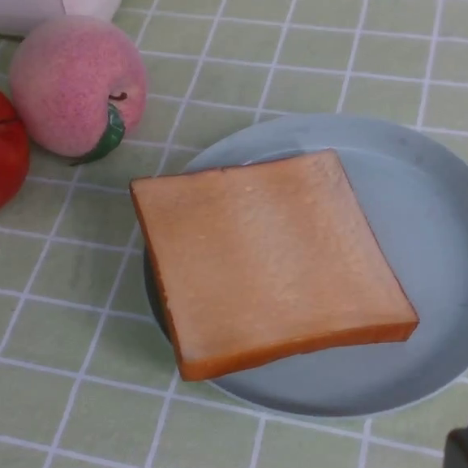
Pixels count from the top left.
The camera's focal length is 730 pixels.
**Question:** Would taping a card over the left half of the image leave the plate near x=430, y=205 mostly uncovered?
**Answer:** yes

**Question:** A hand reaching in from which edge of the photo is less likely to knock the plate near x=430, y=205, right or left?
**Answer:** left

